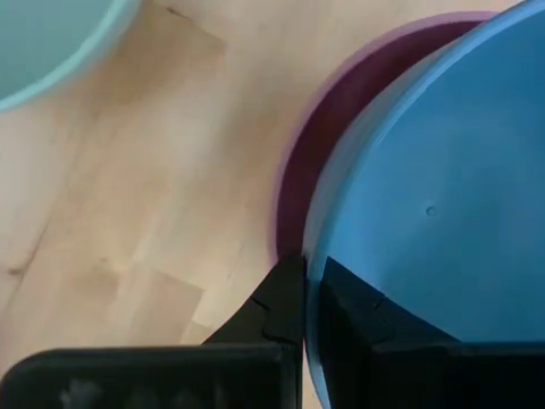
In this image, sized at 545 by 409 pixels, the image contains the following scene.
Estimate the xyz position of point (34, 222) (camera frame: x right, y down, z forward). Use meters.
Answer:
(-0.121, 0.009, 0.189)

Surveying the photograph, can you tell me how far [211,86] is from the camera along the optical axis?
18.7 cm

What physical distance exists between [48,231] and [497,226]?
20.6 centimetres

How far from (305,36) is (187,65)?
0.201 feet

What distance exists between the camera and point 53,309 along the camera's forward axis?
19.9 centimetres

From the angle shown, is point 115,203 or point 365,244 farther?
point 115,203

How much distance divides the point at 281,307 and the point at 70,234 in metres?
0.162

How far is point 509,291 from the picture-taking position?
0.138m

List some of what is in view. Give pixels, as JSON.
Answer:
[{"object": "pink bowl", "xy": [337, 114]}]

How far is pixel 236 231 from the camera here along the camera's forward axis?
20.3 centimetres

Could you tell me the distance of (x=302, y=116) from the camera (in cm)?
19.4

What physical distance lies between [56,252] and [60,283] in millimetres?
17

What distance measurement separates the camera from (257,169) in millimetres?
198

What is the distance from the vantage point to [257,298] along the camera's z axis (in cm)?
7.4

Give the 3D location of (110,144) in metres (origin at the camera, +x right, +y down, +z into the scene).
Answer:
(-0.081, -0.030, 0.186)

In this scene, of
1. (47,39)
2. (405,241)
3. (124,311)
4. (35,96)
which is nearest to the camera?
(35,96)

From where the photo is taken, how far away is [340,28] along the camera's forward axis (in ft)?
0.617

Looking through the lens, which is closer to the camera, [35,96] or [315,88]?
[35,96]
